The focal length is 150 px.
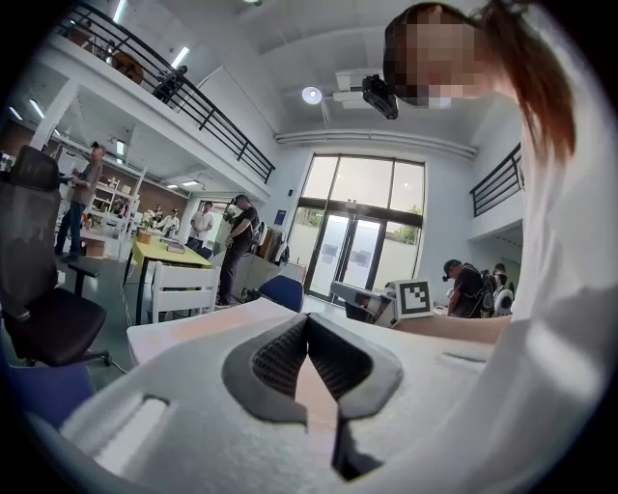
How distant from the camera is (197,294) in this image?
0.69m

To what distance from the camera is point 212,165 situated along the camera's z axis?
268.7cm

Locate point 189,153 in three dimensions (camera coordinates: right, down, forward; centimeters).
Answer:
(-240.3, -181.9, 219.3)

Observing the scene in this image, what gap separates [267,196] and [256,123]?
2413mm

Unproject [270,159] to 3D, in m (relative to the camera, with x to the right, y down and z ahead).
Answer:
(-1.321, -2.942, 4.629)

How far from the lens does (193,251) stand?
1530 mm

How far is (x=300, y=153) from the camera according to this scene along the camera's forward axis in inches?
180.24

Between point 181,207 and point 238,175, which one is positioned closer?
point 238,175

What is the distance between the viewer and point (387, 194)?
143.68 inches

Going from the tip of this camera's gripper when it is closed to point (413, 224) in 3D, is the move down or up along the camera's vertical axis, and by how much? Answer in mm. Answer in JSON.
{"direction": "up", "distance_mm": 545}

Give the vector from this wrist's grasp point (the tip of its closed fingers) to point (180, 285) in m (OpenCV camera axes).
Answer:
(-0.660, 0.158, 0.477)

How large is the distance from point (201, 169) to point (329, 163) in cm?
385.1

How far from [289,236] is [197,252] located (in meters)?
3.00

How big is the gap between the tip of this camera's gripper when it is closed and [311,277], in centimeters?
396.3

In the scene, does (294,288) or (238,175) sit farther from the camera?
(238,175)

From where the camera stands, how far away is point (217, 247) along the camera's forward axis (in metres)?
4.45

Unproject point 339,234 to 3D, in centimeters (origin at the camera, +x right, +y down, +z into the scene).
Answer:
(84.2, -23.8, 395.0)

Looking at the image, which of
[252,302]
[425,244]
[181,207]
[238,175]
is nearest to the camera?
[252,302]

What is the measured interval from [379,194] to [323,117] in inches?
114.56

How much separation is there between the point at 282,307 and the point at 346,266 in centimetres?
314.3

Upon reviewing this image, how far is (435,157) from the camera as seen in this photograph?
3.10 m

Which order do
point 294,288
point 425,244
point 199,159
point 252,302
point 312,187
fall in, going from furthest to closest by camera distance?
point 312,187
point 425,244
point 199,159
point 294,288
point 252,302

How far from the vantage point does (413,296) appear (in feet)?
0.68

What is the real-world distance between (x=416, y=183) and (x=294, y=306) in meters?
4.47

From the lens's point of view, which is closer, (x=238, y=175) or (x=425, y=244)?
(x=425, y=244)

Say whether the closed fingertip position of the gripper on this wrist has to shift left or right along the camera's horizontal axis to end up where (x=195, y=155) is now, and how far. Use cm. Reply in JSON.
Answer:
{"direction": "left", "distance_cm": 230.9}

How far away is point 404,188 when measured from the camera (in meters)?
3.52
